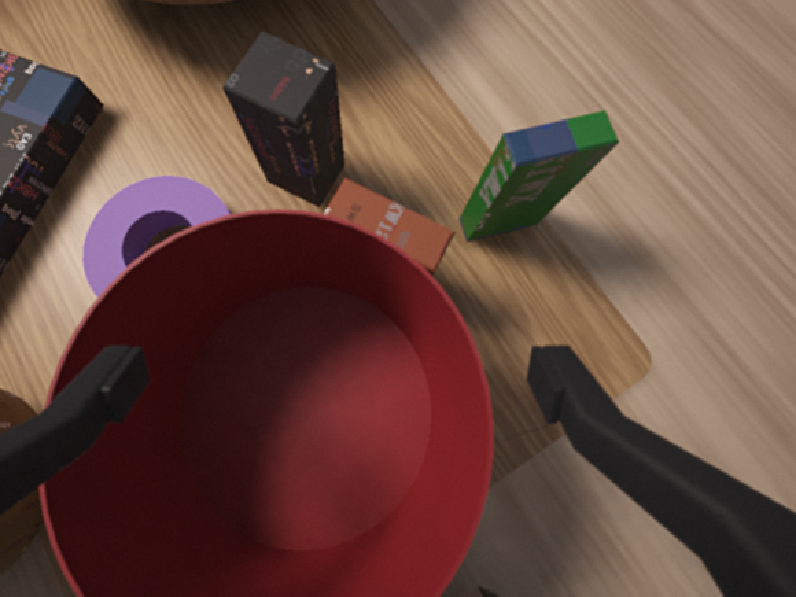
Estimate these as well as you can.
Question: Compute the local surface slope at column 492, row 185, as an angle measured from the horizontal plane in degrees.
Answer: 90 deg

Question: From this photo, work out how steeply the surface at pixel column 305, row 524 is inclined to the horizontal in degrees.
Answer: 0 deg

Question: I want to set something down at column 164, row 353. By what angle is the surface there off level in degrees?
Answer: 85 deg

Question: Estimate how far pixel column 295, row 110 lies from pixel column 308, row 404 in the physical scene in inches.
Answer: 5 inches

